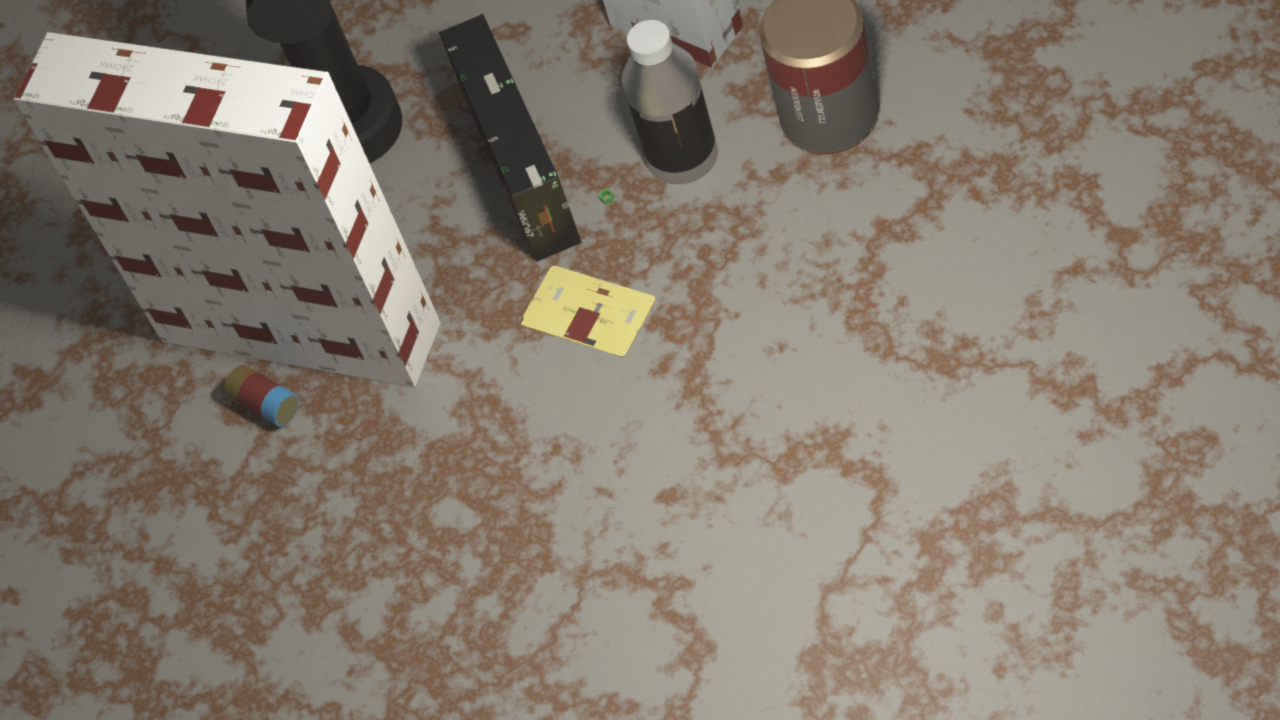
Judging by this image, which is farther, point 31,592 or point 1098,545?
point 31,592

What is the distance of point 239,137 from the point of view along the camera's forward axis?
1.758 m

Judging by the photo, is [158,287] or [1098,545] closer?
[1098,545]

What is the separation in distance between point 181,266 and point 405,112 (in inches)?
10.48

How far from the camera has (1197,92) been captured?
2.002 metres

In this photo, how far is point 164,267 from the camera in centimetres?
194.7

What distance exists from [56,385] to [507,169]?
1.242 feet

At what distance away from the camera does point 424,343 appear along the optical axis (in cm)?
199.3

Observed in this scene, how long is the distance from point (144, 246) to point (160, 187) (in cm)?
9.2

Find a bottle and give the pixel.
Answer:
[668,106]

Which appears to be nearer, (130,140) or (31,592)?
(130,140)

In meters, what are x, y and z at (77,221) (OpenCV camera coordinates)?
(-0.432, -0.106, 2.129)

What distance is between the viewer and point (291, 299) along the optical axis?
1930 mm

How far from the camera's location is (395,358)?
1.960m

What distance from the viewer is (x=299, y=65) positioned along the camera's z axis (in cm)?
202.5

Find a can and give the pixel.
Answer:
(820, 72)

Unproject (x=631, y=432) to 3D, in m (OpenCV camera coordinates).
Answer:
(-0.006, 0.051, 1.937)

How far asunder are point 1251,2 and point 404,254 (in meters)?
0.649

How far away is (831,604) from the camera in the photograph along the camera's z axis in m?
1.838
